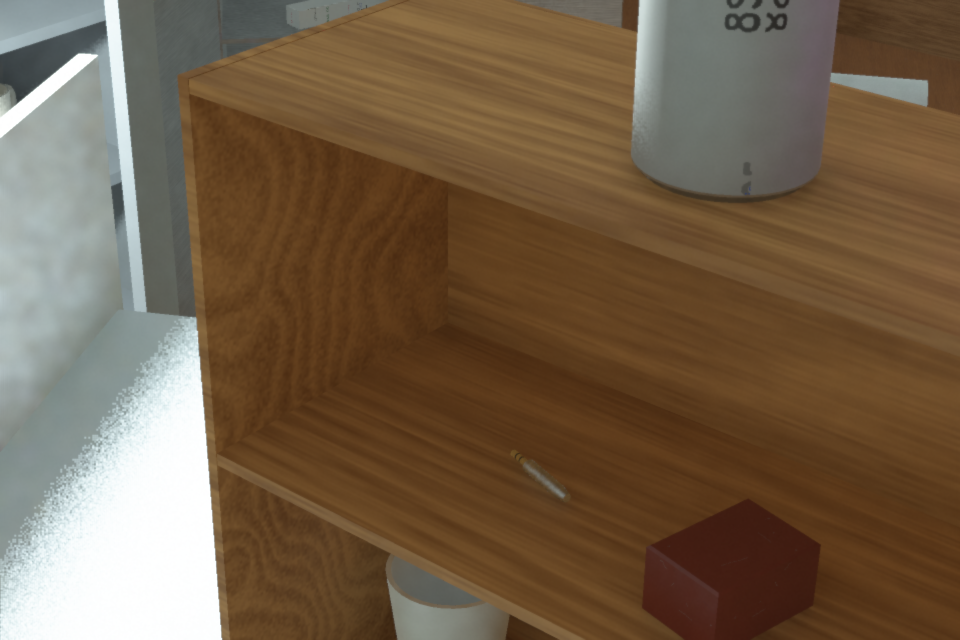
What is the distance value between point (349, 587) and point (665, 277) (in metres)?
0.270

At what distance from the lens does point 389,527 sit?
796 millimetres

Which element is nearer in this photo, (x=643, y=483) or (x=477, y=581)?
(x=477, y=581)

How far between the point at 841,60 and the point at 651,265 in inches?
164.15

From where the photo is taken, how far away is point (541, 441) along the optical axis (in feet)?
2.833

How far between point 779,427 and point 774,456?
1.6cm

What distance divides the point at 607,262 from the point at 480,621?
0.209 meters

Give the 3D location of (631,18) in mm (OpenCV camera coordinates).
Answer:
(459, -914, 5172)

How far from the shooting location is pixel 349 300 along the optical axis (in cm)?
89.6

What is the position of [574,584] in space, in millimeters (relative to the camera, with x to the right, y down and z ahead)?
(42, 118, 760)

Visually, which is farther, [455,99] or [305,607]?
[305,607]

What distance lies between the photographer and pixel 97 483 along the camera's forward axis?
1540 millimetres

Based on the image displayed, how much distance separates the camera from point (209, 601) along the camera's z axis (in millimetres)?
1391

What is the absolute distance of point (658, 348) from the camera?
88.0 centimetres

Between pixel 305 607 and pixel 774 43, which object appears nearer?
pixel 774 43

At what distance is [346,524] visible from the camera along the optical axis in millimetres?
803

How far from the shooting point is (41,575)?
1419 millimetres
